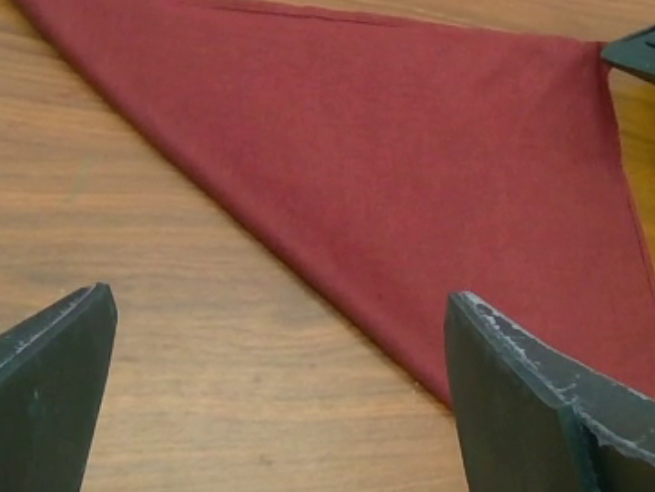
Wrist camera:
Q: Gripper needs to go left or right to reach the cloth at pixel 415,160?
A: right
Q: If I'm looking through this camera, how far away is the cloth at pixel 415,160?
A: 50.0 cm
